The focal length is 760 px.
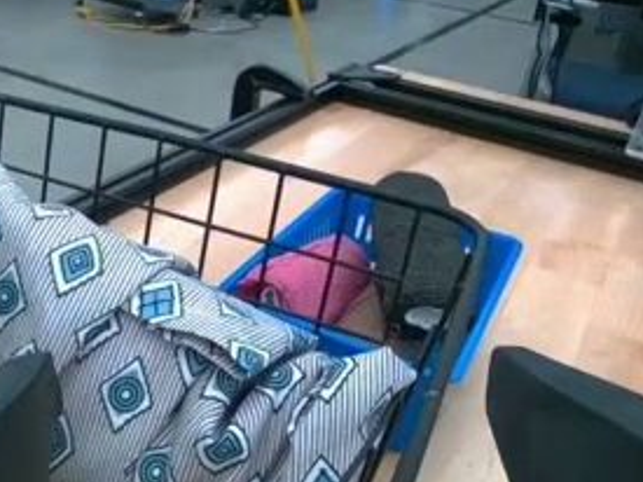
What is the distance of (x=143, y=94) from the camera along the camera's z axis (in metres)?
3.326

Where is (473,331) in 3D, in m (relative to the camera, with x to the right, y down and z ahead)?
(0.068, 0.042, 0.364)

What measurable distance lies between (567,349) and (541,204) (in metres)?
0.201

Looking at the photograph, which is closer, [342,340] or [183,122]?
[342,340]

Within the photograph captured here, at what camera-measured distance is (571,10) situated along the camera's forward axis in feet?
3.739

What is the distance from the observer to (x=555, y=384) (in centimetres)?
9.5

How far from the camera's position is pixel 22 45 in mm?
3741

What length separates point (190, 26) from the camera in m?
4.456

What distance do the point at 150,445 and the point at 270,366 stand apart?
0.044 meters

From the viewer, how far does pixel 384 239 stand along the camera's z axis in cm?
38.0

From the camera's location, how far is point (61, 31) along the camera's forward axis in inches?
159.31

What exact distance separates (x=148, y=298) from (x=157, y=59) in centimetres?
379.1

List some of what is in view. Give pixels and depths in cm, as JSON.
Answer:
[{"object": "gown", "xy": [129, 394], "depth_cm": 22.8}]

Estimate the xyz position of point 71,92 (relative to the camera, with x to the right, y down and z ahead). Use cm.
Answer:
(-109.6, -65.2, 319.8)

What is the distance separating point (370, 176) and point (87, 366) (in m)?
0.426

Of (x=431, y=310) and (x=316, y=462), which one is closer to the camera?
(x=316, y=462)

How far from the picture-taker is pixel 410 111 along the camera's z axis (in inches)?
30.52

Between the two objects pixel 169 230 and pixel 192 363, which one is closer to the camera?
pixel 192 363
